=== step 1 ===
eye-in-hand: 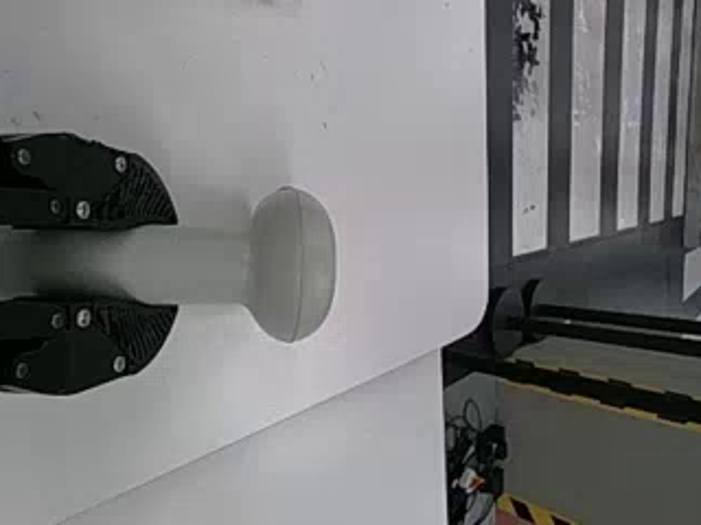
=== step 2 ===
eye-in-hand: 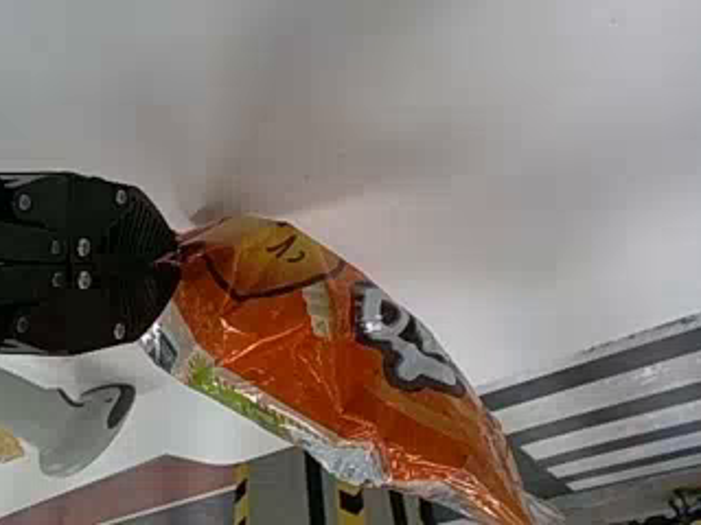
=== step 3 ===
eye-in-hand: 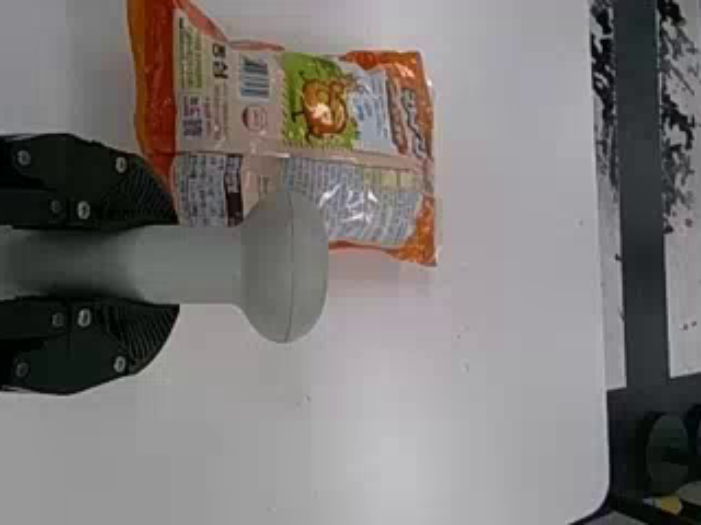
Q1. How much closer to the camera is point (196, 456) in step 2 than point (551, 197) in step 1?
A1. 188 cm

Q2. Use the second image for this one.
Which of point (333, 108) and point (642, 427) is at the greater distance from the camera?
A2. point (642, 427)

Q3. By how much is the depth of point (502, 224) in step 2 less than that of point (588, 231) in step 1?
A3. 264 cm

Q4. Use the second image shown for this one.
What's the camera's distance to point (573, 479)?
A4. 483 cm

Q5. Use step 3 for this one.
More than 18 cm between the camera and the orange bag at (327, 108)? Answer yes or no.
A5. yes

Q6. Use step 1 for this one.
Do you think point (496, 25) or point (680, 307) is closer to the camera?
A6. point (496, 25)

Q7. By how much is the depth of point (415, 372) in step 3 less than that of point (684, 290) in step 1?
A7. 510 cm

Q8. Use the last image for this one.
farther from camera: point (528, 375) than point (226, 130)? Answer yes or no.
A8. yes

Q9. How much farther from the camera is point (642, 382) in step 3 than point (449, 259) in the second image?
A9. 161 cm

